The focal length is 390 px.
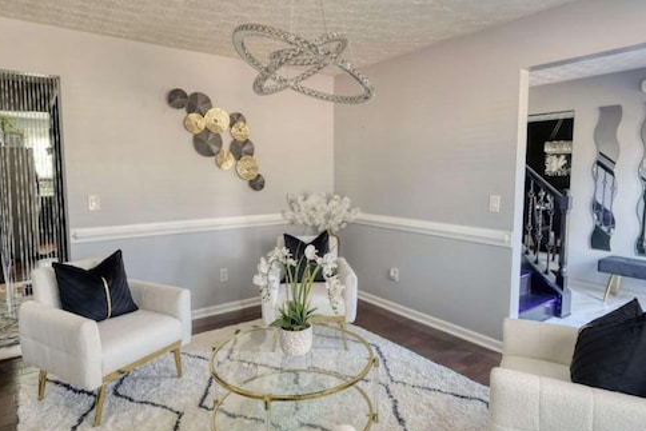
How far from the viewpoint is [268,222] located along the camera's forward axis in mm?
4152

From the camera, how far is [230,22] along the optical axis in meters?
2.81

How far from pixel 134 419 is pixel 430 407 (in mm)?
1708

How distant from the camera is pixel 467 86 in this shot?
317cm

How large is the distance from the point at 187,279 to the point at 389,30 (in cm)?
285

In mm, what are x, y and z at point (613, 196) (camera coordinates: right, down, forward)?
(3411, -226, 4492)

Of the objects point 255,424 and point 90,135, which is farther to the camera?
point 90,135

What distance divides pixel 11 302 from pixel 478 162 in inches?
158

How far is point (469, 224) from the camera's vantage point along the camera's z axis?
325 cm

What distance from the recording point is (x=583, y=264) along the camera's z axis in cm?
479

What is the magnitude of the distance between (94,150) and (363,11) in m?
2.39

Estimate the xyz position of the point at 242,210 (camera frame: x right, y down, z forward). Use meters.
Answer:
(-0.83, -0.06, 3.97)

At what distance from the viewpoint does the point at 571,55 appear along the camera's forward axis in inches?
100

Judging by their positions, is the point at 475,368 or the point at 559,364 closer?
the point at 559,364

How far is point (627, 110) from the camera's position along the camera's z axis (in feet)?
14.0

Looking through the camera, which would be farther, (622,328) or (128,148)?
(128,148)

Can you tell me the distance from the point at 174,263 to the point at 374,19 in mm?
2724

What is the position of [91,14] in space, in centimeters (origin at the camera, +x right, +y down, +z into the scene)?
(-163, -142, 266)

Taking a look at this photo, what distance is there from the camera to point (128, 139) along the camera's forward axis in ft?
10.8

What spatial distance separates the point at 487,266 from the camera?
10.3 feet

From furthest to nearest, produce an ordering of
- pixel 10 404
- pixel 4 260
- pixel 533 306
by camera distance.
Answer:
pixel 533 306 → pixel 4 260 → pixel 10 404

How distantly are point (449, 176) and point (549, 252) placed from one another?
1614 millimetres

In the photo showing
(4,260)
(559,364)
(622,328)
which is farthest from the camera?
(4,260)
